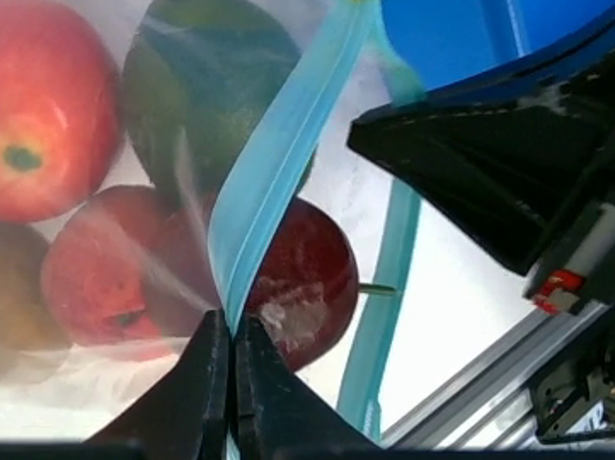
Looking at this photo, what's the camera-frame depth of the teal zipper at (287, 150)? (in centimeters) 14.3cm, roughly.
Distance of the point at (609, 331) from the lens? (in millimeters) The depth is 563mm.
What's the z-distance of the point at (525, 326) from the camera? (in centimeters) Maybe 52.3cm.
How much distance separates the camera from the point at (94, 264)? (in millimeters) The point at (94, 264) sits about 229mm away.
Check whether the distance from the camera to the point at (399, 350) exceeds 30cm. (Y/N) Y.
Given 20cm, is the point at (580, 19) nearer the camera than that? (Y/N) N.
